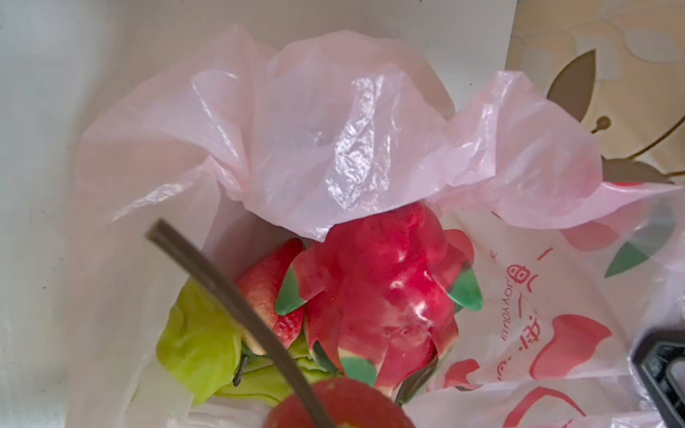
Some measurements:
I'm trying to figure out if the dragon fruit at (381,291) or the smaller red fruit at (266,291) is closer to the camera. Which?
dragon fruit
What distance separates the pink plastic bag at (333,141) from the camera, in centimeters? Digits only.
16.6
Pick the farther one: pixel (659,339) or pixel (185,95).
pixel (659,339)
Pixel (363,329) — depth, in centimeters? Digits only.
21.8
